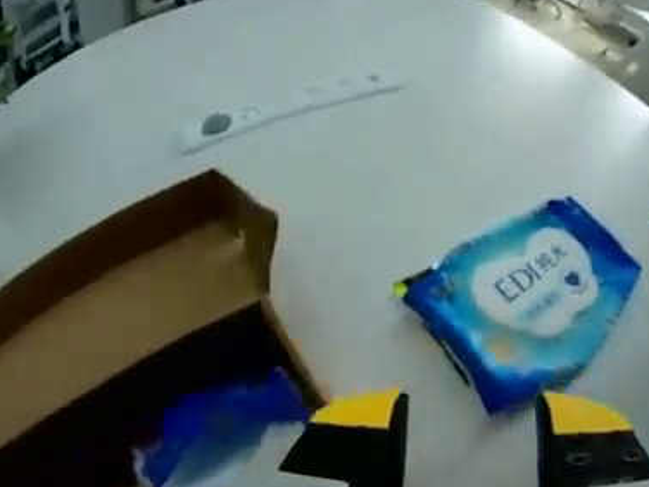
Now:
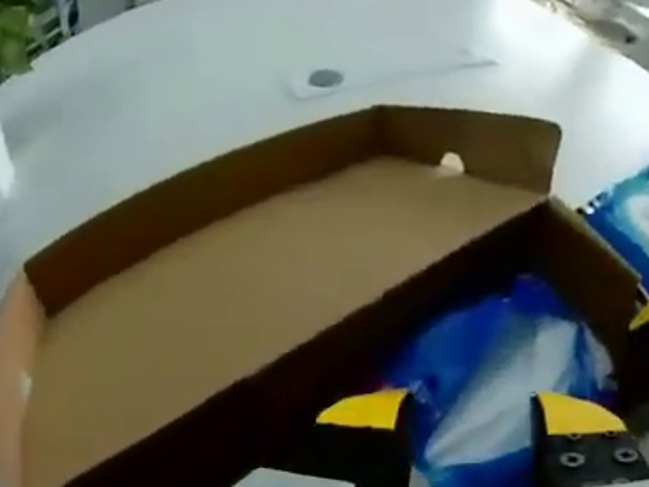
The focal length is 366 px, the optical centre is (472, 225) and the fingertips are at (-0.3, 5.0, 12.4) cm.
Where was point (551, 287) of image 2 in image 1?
[295, 382]
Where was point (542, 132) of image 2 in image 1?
[266, 224]
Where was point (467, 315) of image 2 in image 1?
[197, 400]
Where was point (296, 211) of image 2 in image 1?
[134, 281]
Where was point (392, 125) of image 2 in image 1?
[222, 191]
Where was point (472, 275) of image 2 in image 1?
[220, 362]
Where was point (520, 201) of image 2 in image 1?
[241, 297]
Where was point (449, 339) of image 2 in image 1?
[179, 418]
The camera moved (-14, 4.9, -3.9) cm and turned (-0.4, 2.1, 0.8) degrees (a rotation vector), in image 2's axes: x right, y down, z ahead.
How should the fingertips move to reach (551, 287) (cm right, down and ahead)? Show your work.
In image 1: (295, 382)
Lens distortion: too large to triangulate
Estimated depth ≈ 19.5 cm
Right of the camera = (x − centre x) × depth ÷ focal length = (551 − 472) × 19.5 ÷ 366 = 4.2 cm
Down from the camera = (y − centre y) × depth ÷ focal length = (287 − 225) × 19.5 ÷ 366 = 3.3 cm
Offset = (right, down, depth) − fingertips = (4.2, 3.3, 19.5) − (-0.3, 5.0, 12.4) = (4.5, -1.7, 7.1) cm
Would the fingertips close on that exact spot? no
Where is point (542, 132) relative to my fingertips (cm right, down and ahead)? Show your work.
In image 1: (266, 224)
Lens distortion: too large to triangulate
Estimated depth ≈ 18.8 cm
Right of the camera ≈ 3.7 cm
Down from the camera ≈ -5.0 cm
Offset = (right, down, depth) − fingertips = (3.7, -5.0, 18.8) − (-0.3, 5.0, 12.4) = (4.0, -10.0, 6.4) cm
Would the fingertips close on that exact spot? no
